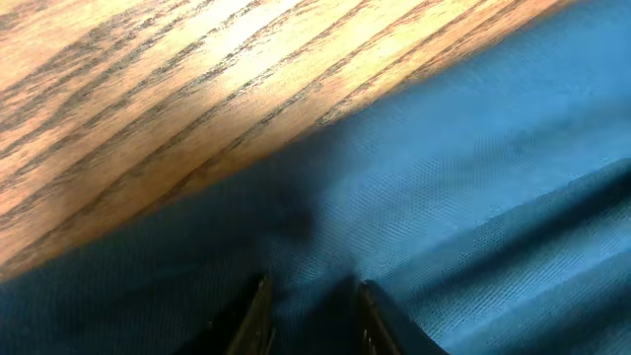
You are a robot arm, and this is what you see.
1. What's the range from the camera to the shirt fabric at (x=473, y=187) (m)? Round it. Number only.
0.10
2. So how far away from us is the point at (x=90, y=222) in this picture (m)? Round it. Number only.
0.08
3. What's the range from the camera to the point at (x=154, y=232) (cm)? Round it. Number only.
8
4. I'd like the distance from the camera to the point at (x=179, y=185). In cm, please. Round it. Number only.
9
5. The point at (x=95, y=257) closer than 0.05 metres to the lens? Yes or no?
no
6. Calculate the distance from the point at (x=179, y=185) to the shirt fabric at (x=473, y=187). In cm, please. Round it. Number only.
9
